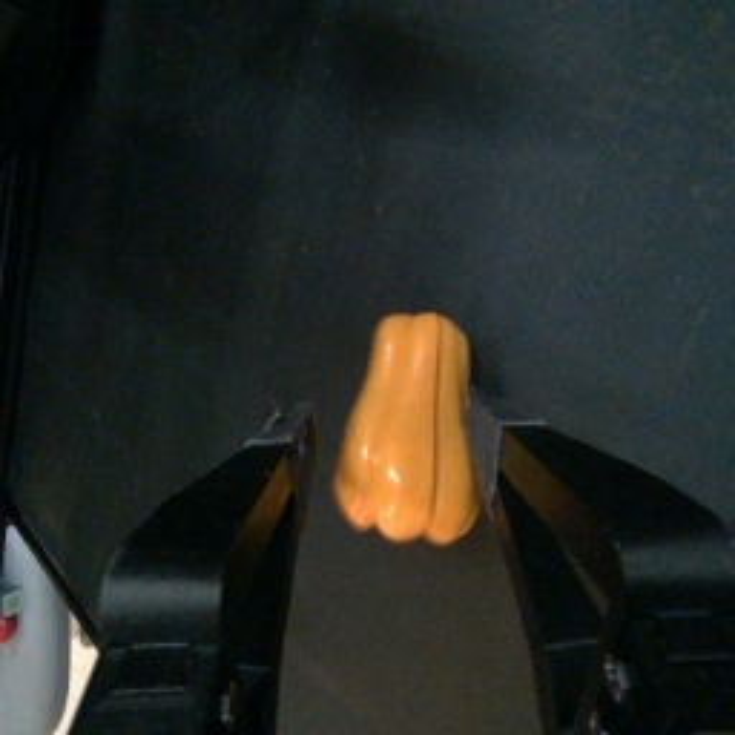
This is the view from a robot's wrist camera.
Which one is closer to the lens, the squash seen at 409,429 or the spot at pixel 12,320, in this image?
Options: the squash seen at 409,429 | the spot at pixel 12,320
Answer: the squash seen at 409,429
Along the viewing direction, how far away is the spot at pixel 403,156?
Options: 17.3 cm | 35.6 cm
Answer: 17.3 cm
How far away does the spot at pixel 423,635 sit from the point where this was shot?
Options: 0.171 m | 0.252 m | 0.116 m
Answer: 0.171 m
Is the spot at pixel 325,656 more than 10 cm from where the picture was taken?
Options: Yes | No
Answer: Yes
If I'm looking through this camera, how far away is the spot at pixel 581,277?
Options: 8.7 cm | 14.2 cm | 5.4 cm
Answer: 14.2 cm
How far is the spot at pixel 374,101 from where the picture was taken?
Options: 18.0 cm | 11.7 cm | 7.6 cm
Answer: 18.0 cm
